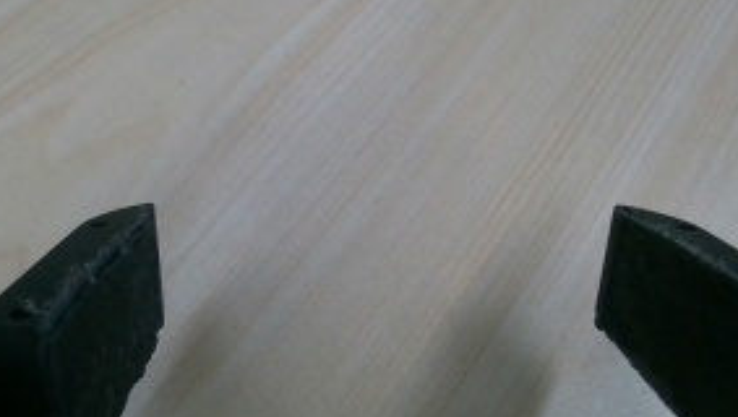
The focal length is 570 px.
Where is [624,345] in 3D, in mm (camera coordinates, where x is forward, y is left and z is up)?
(93, -41, -22)

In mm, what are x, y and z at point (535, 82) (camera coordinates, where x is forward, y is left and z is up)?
(149, -43, 33)

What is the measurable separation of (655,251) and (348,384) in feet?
0.20

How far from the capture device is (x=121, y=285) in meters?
0.08

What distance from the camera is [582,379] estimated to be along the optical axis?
0.388ft

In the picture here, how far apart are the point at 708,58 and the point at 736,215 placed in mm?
47

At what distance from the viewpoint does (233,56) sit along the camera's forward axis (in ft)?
0.47

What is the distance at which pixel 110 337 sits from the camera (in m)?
0.07

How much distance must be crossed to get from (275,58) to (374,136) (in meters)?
0.03

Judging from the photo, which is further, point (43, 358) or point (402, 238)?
point (402, 238)

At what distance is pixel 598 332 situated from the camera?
0.12 metres

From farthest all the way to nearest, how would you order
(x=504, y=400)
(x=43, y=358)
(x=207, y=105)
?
1. (x=207, y=105)
2. (x=504, y=400)
3. (x=43, y=358)

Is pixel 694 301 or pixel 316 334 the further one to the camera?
pixel 316 334

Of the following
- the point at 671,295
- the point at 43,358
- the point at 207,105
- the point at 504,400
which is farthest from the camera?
the point at 207,105

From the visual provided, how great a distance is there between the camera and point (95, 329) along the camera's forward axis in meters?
0.07

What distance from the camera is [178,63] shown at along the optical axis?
14.0 centimetres

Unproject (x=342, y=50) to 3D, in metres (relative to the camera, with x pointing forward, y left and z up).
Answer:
(0.147, 0.007, 0.041)

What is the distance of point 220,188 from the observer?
0.13 meters

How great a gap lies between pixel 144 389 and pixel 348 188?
0.06m

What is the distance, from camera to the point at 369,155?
0.442 feet

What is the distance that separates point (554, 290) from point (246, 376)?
0.222 ft

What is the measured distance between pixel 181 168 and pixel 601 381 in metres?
0.10
